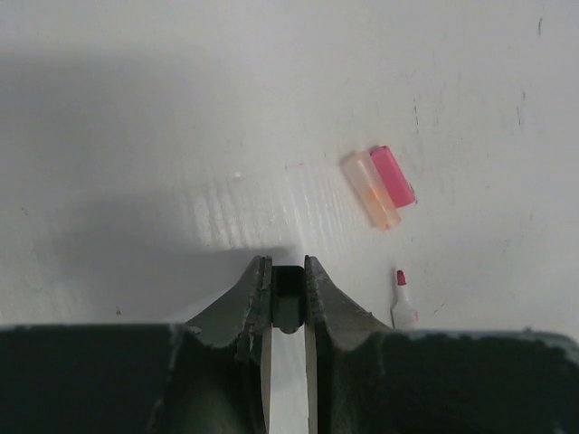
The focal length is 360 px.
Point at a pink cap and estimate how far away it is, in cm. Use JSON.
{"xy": [399, 189], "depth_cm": 16.7}
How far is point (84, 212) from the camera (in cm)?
12.1
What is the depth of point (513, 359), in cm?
3.2
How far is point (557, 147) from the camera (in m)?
0.235
